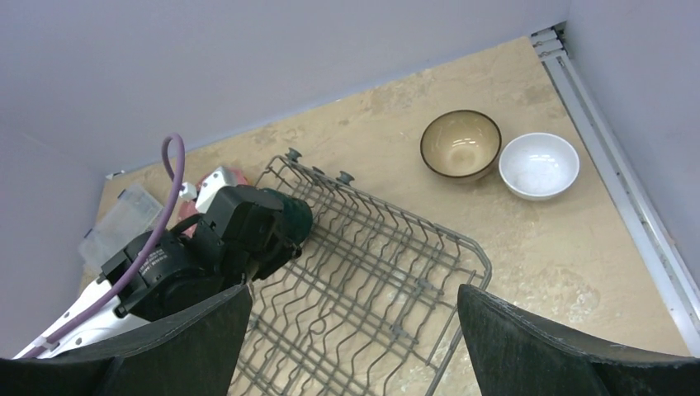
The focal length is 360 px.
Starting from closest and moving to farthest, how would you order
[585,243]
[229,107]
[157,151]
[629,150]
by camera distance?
[585,243] < [629,150] < [229,107] < [157,151]

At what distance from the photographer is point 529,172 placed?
580mm

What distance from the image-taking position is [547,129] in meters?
0.615

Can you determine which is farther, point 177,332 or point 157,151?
point 157,151

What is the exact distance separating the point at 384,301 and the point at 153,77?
638 mm

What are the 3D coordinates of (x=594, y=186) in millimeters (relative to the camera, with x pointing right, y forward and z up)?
(371, 552, 25)

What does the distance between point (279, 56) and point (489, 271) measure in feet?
1.828

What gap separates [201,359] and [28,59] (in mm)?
867

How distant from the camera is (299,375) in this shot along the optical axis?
0.584 m

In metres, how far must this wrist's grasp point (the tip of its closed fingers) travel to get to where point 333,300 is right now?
0.488

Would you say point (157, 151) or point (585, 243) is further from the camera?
point (157, 151)

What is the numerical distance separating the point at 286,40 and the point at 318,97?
0.159 metres

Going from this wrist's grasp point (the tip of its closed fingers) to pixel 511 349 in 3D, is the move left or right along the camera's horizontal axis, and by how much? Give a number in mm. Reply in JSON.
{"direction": "right", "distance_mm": 44}

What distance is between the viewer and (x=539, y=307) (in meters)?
0.511

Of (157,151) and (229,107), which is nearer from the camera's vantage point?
(229,107)

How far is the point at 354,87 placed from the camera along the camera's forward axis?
796mm

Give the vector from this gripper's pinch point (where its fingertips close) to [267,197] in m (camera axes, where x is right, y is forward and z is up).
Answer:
(-0.095, 0.250, 0.041)

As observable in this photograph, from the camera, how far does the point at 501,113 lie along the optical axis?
65.7 centimetres

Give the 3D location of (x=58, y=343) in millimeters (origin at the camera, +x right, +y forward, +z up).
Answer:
(-250, 296, -118)

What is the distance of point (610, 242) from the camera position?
0.513 metres

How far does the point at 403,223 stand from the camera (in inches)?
24.86

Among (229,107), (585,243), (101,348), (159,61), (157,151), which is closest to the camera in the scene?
(101,348)

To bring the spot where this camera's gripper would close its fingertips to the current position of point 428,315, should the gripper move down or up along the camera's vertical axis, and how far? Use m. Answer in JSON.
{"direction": "down", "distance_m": 0.139}

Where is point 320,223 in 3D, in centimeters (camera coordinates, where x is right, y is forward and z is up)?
(-6.8, 68.7, -4.1)

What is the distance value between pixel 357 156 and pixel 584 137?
40.2 centimetres

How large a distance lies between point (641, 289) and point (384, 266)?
0.364 m

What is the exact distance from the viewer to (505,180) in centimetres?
54.9
